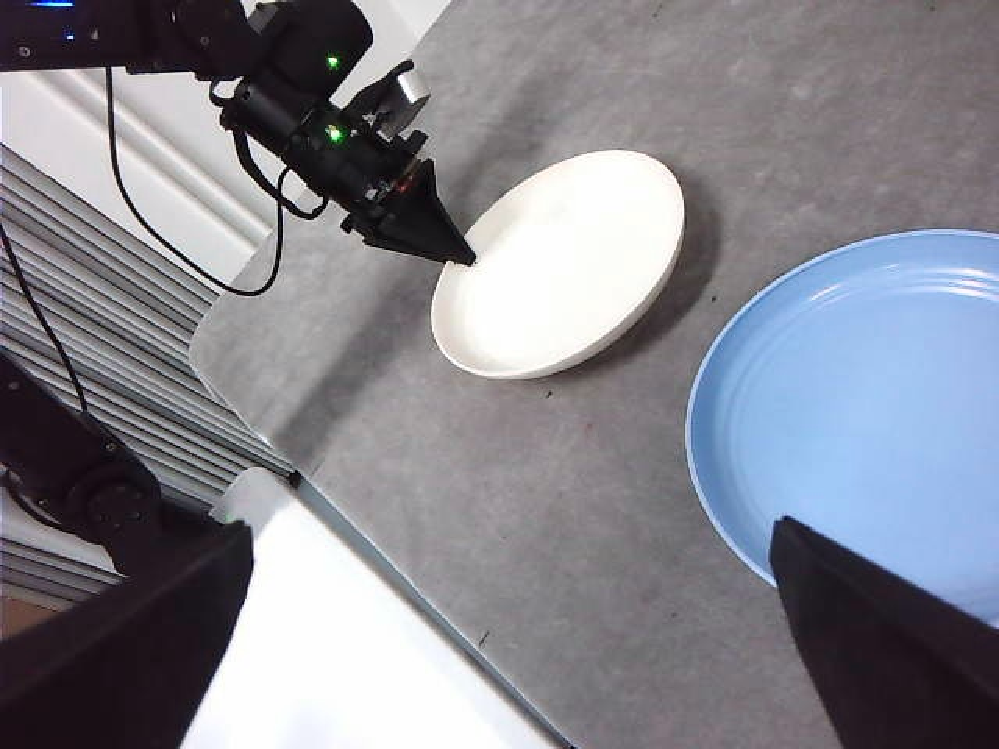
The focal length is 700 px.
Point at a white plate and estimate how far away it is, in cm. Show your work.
Location: (578, 248)
Opposite edges: (460, 367), (662, 165)
Apparent span = sqrt((662 - 460)^2 + (367 - 165)^2) = 286 px
Actual span ≈ 18.9 cm
Distance = focal length * actual span / apparent span = 700 * 18.9 / 286 = 46.3 cm
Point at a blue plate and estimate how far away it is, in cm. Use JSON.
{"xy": [845, 409], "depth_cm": 35.3}
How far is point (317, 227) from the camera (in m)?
0.753
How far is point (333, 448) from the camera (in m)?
0.564
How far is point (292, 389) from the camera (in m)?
0.635
